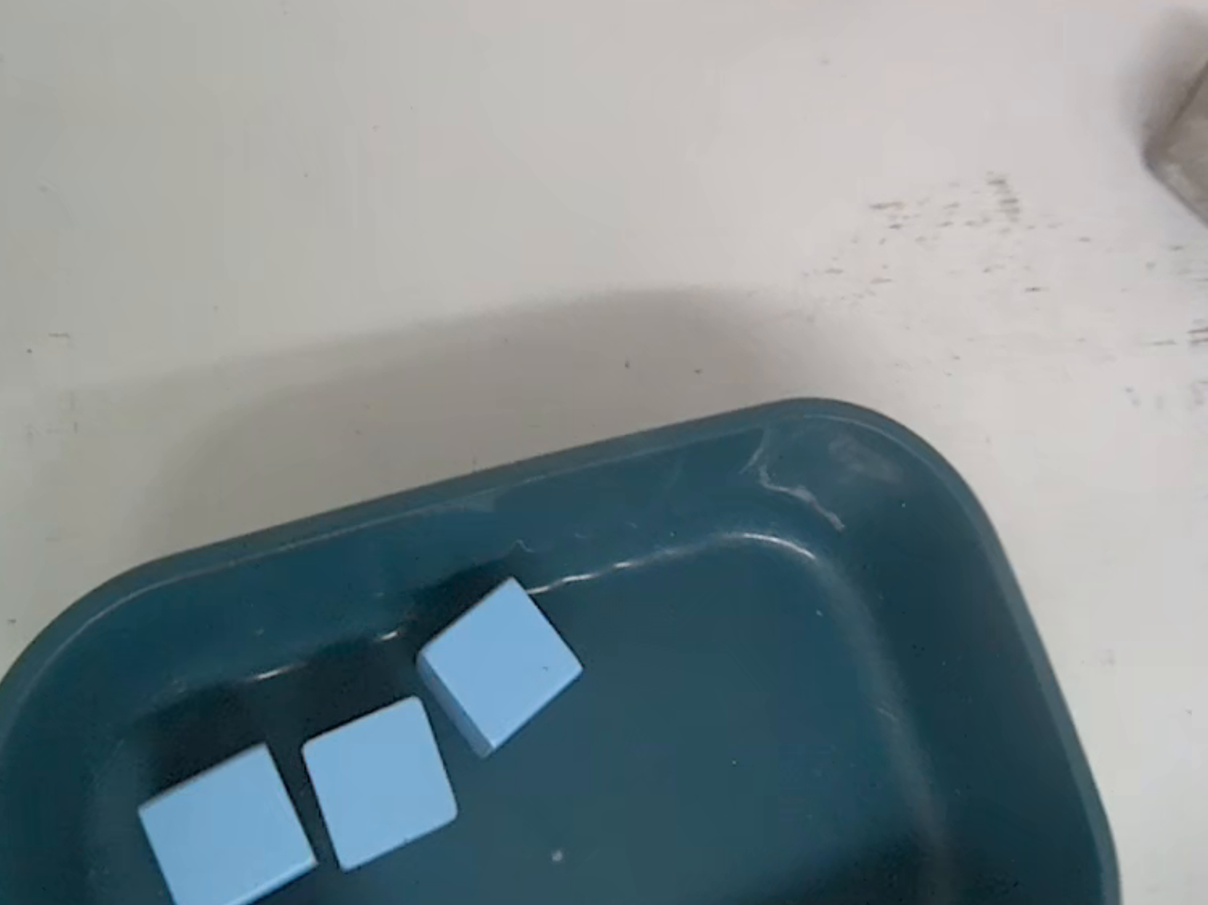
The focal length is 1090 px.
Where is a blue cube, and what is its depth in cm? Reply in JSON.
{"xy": [231, 843], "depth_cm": 24.7}
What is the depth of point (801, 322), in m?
0.36
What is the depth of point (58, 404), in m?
0.30
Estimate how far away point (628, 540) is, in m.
0.31
